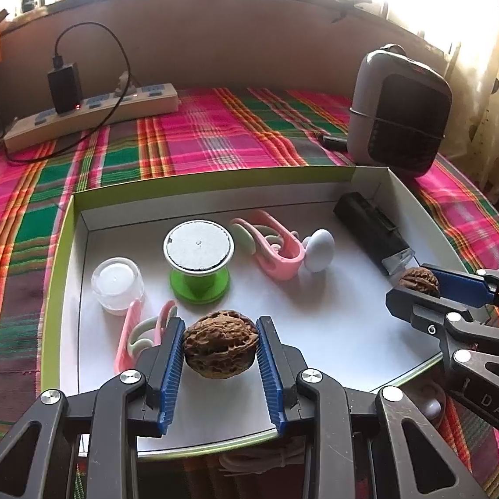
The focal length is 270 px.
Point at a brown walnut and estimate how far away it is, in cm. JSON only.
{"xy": [220, 342], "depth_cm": 10.2}
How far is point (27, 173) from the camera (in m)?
0.234
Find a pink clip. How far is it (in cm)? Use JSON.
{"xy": [281, 263], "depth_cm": 14.4}
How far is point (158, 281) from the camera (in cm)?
15.2
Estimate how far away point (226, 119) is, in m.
0.310
